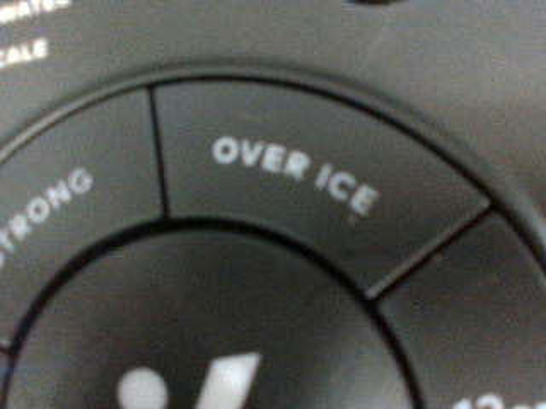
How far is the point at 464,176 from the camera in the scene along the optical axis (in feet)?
0.145

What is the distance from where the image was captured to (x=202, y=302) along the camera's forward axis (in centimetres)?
4.7

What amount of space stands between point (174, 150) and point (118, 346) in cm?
1.9

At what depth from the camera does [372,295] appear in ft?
0.146

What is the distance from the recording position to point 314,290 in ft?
0.150

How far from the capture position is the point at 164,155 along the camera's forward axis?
4.9 centimetres

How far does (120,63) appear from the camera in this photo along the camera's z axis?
5.2 cm

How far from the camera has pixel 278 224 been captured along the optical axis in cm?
4.7

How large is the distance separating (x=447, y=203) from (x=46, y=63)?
1.64 inches

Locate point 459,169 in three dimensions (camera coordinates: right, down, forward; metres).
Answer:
(0.015, -0.003, 0.044)

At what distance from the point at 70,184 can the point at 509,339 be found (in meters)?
0.042

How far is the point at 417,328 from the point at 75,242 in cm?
3.2

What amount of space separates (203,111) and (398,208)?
0.79 inches

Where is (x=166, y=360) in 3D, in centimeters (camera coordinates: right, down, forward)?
(-1.0, 1.4, 4.8)

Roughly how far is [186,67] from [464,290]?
1.28 inches

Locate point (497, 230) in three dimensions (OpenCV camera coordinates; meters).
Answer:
(0.018, 0.002, 0.043)

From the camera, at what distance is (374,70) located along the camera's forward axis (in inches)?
1.86

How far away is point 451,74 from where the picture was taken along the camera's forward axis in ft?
0.151
